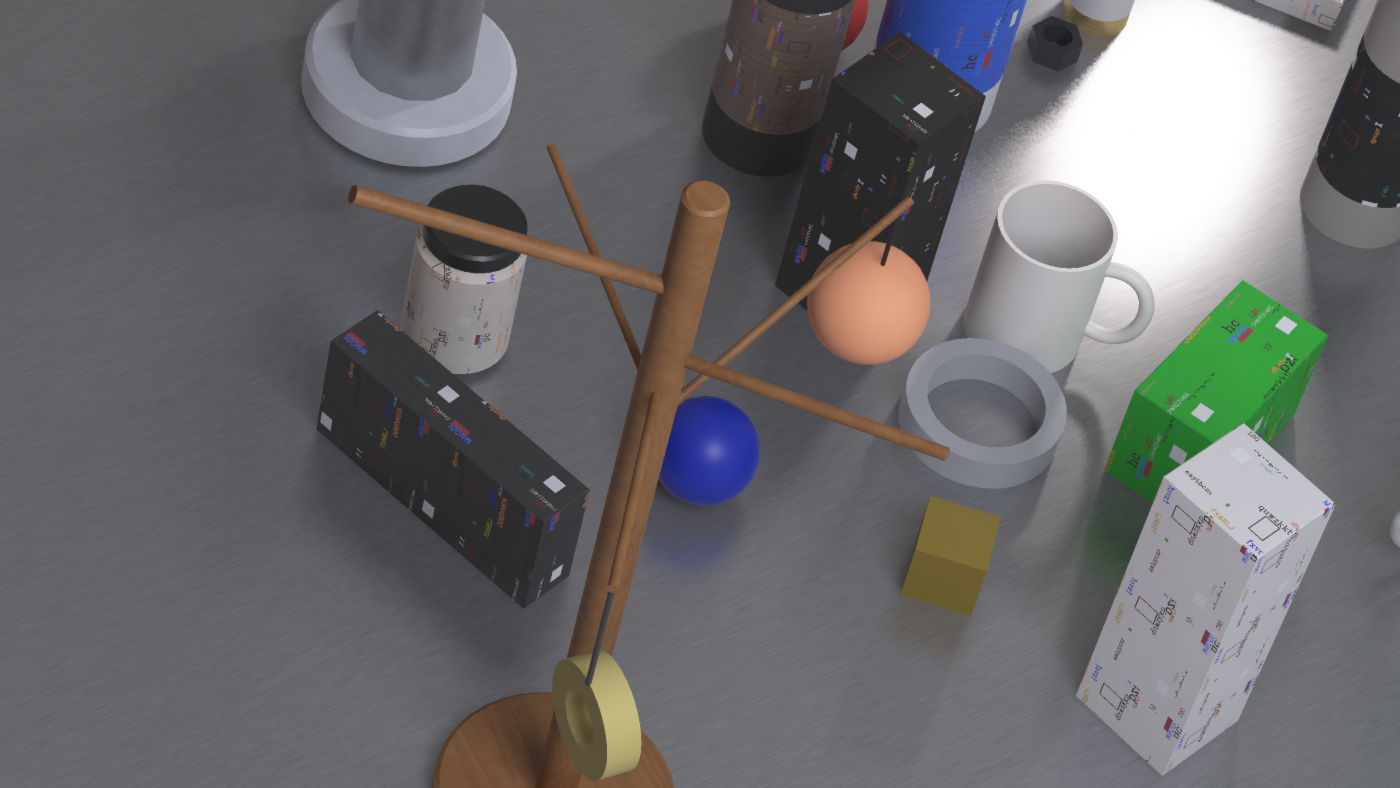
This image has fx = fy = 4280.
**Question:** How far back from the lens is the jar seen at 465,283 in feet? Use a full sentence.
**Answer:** The distance from the camera to the jar seen at 465,283 is 8.4 feet.

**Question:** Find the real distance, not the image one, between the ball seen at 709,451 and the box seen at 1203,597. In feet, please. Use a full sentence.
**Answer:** The direct distance between the ball seen at 709,451 and the box seen at 1203,597 works out to 1.1 feet.

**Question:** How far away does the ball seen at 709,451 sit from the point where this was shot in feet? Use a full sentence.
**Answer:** The camera sees the ball seen at 709,451 at a depth of 8.4 feet.

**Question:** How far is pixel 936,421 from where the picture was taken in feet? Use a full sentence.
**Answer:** In this image, the depth of pixel 936,421 is roughly 8.7 feet.

